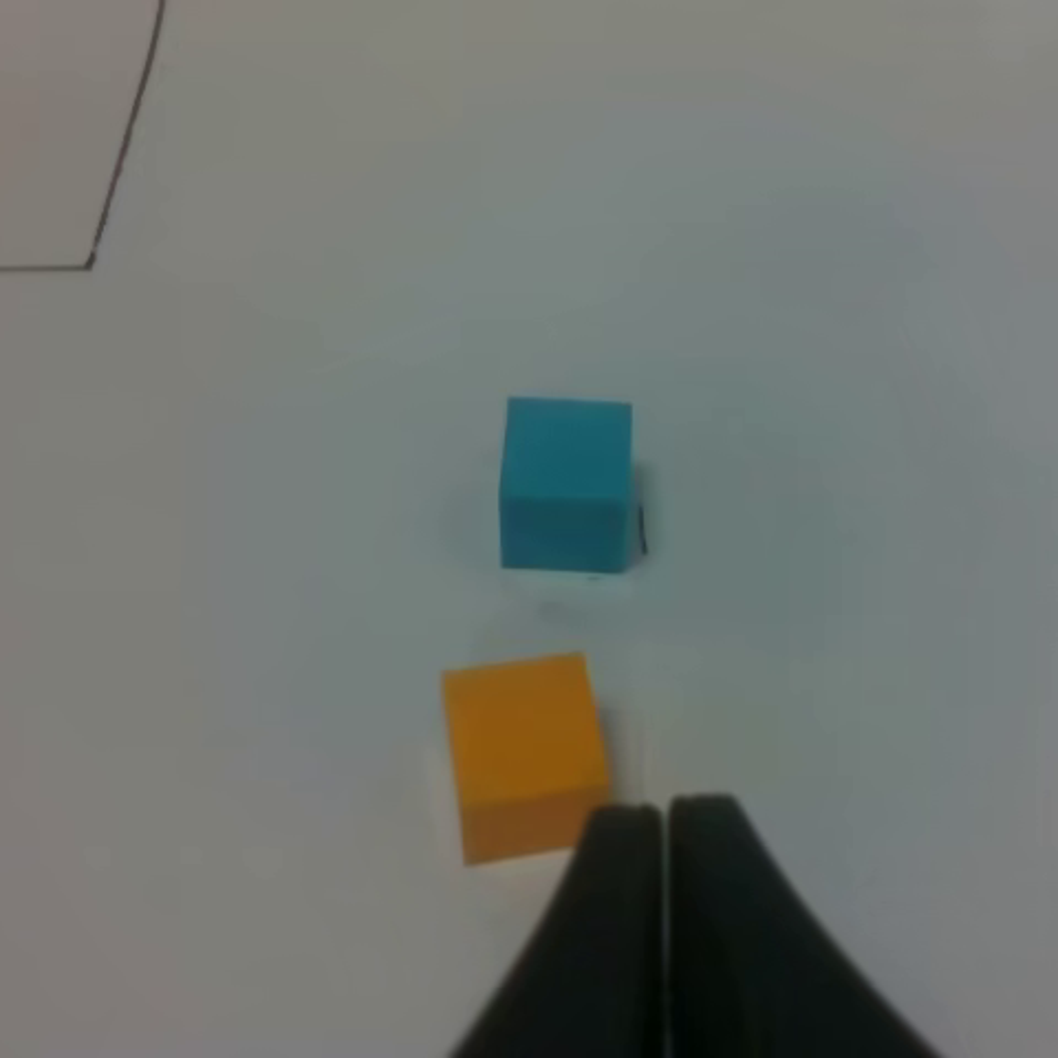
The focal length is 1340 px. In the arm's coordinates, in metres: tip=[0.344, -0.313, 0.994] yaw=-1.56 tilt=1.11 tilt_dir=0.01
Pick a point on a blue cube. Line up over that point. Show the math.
Blue cube: at (567, 461)
Going straight down, the gripper lands: below the image
Gap right in the image ≈ -0.004 m
Gap up in the image ≈ 0.235 m
Image right, in the arm's axes = (cos(yaw), sin(yaw)) = (cos(-1.56), sin(-1.56)) = (0.011, -1.000)
Image up, in the arm's axes = (-sin(yaw), cos(yaw)) = (1.000, 0.011)
Move = gap right × image right + gap up × image up = -0.004 × (0.011, -1.000) + 0.235 × (1.000, 0.011) = (0.235, 0.007) m
Target = tip + move = (0.344, -0.313) + (0.235, 0.007) = (0.579, -0.306) m
Distance to move = √(0.235² + 0.007²) = 0.235 m
Lined up to begin with (within 0.02 m)? 0.235 ≥ 0.02, so no
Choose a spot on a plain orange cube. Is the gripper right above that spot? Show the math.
Plain orange cube: at (523, 717)
Going straight down, the gripper lands: below the image
Gap right in the image ≈ -0.016 m
Gap up in the image ≈ 0.147 m
Image right, in the arm's axes = (cos(yaw), sin(yaw)) = (cos(-1.56), sin(-1.56)) = (0.011, -1.000)
Image up, in the arm's axes = (-sin(yaw), cos(yaw)) = (1.000, 0.011)
Move = gap right × image right + gap up × image up = -0.016 × (0.011, -1.000) + 0.147 × (1.000, 0.011) = (0.147, 0.018) m
Target = tip + move = (0.344, -0.313) + (0.147, 0.018) = (0.491, -0.295) m
Distance to move = √(0.147² + 0.018²) = 0.148 m
Lined up (within 0.02 m)? 0.148 ≥ 0.02, so no
